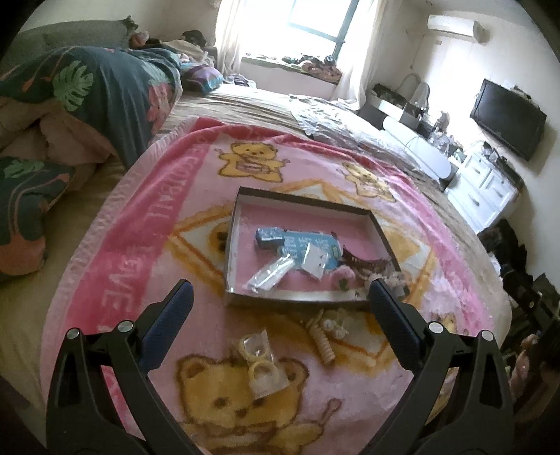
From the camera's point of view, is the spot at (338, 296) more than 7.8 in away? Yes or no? yes
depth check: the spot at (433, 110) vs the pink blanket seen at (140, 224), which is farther the spot at (433, 110)
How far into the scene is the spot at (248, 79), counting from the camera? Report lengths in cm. 225.8 cm
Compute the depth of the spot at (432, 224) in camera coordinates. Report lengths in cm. 59.2 cm
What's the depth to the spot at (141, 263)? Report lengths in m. 0.273 m
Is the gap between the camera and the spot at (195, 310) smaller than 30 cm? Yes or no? yes
